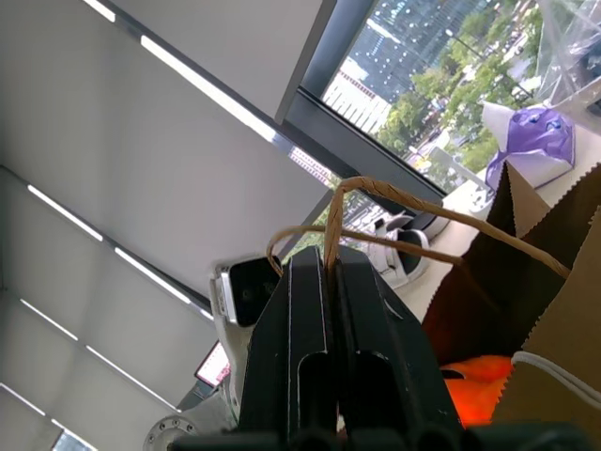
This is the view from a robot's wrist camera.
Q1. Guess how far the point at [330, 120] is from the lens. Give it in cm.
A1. About 118.6 cm

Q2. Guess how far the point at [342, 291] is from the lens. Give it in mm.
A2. About 74 mm

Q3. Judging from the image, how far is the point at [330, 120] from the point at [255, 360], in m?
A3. About 1.185 m

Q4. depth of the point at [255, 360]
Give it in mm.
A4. About 65 mm

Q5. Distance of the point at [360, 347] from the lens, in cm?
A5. About 6.2 cm

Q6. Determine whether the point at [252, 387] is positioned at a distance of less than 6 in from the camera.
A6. Yes

